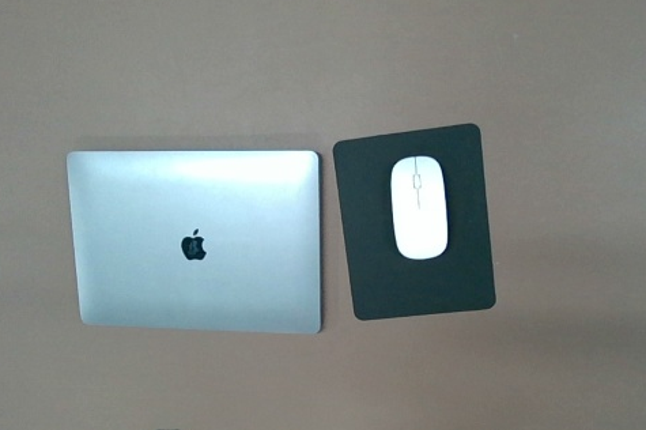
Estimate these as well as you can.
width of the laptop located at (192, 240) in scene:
0.210 m
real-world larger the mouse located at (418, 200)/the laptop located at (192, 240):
the laptop
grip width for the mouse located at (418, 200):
0.058 m
